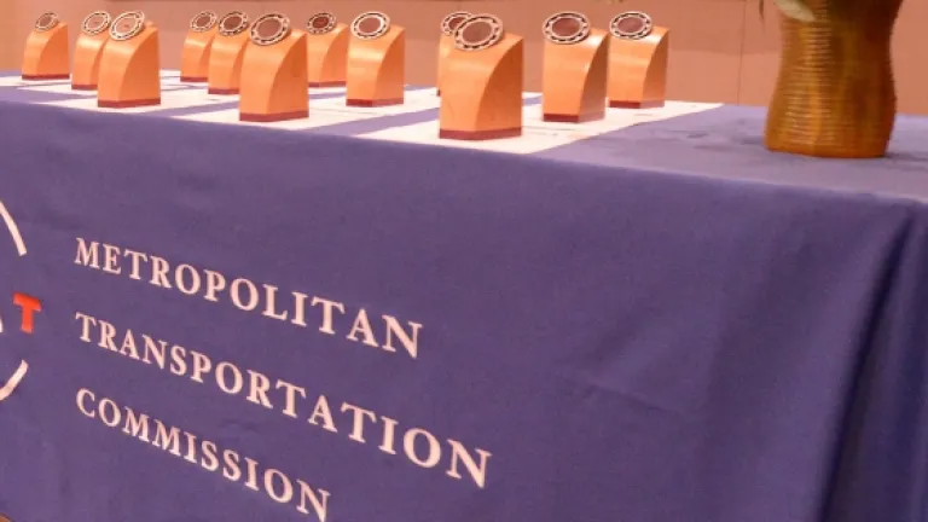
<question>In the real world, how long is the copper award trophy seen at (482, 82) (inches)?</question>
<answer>around 7.3 inches</answer>
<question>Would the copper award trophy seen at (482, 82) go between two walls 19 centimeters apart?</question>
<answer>yes</answer>
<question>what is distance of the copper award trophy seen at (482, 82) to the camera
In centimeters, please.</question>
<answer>around 202.7 centimeters</answer>
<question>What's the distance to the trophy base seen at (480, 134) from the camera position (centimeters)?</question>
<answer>around 199.3 centimeters</answer>
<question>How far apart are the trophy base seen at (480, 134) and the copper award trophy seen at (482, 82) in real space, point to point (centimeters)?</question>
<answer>around 8.7 centimeters</answer>
